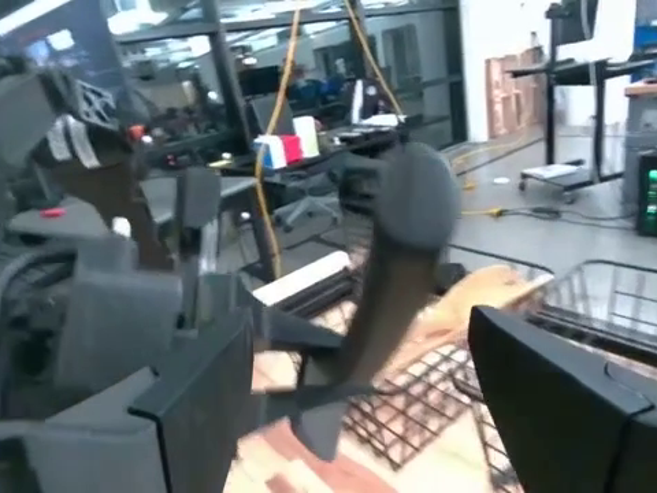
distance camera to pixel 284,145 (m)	2.49
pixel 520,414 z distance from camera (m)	0.08
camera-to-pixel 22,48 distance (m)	1.22
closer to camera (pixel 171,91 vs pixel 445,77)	pixel 171,91
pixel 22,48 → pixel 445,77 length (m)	4.80
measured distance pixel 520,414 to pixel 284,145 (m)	2.49
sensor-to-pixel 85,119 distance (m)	0.34
